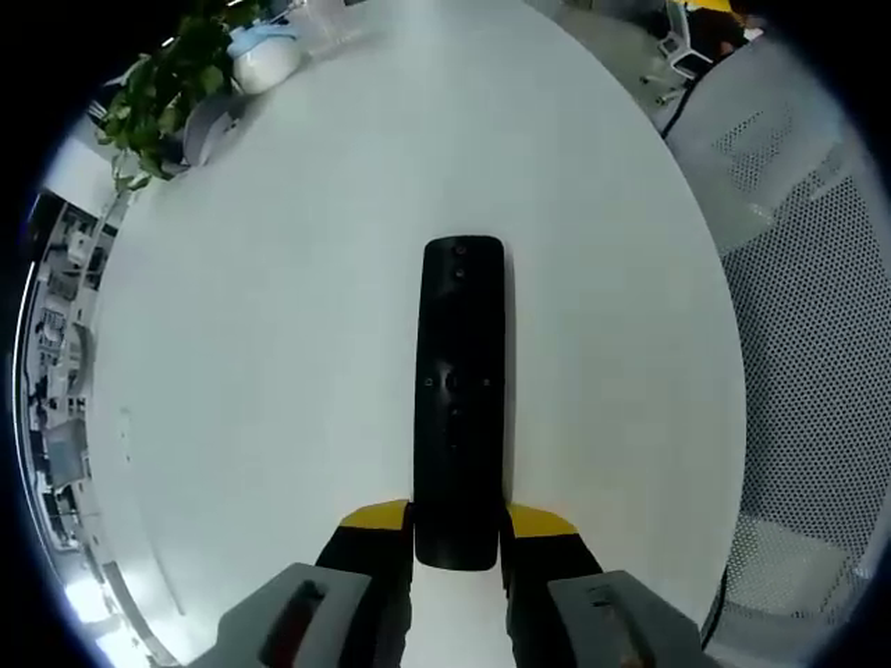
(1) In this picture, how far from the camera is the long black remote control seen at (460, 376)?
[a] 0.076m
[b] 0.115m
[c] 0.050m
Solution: b
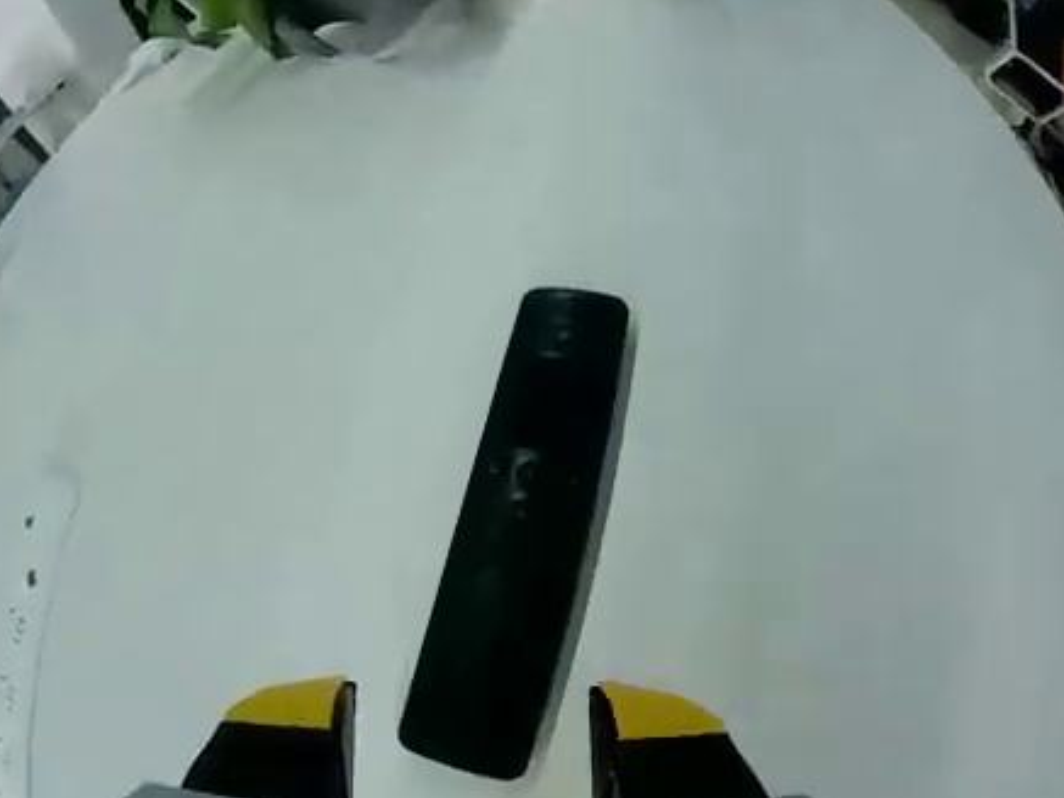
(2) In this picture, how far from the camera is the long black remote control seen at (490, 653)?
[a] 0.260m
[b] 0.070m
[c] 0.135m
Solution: c
